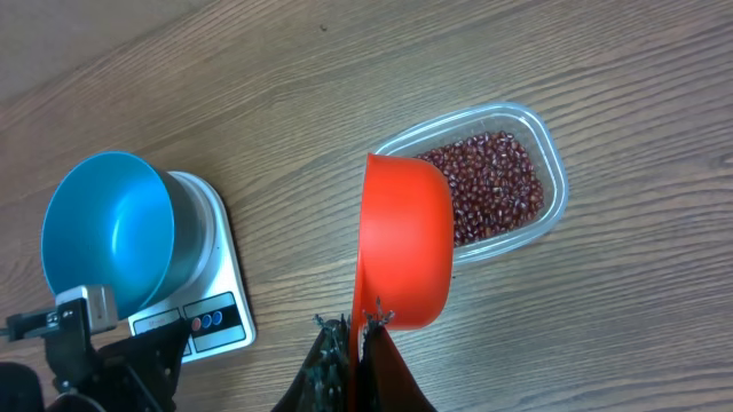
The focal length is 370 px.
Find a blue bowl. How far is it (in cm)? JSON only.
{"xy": [123, 229], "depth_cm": 42.6}
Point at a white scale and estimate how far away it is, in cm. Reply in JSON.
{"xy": [207, 302], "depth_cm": 41.1}
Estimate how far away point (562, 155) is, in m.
0.351
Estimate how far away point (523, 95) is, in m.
0.367
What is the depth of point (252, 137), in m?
0.445
